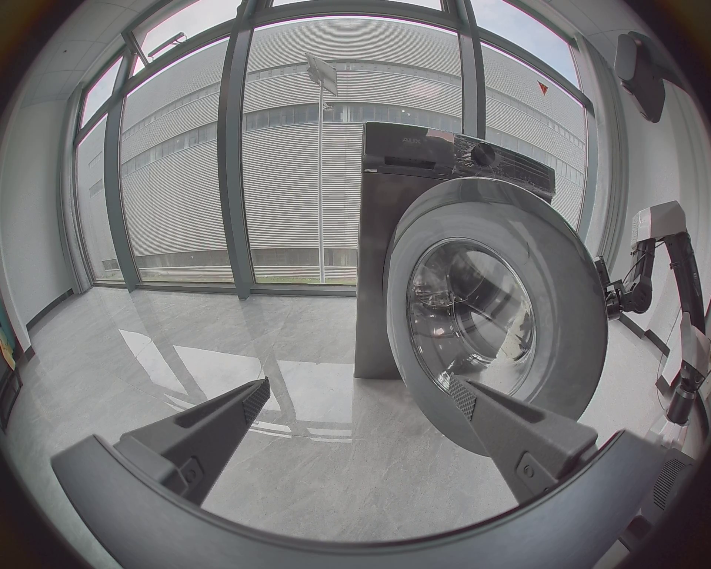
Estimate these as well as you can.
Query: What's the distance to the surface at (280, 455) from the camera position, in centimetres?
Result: 43.5 centimetres.
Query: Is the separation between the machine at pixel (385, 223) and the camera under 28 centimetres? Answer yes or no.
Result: No.
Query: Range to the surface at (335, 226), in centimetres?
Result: 119.1 centimetres.
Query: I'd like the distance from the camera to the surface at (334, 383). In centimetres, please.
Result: 69.8 centimetres.
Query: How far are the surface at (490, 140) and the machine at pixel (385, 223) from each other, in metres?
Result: 1.180 metres.
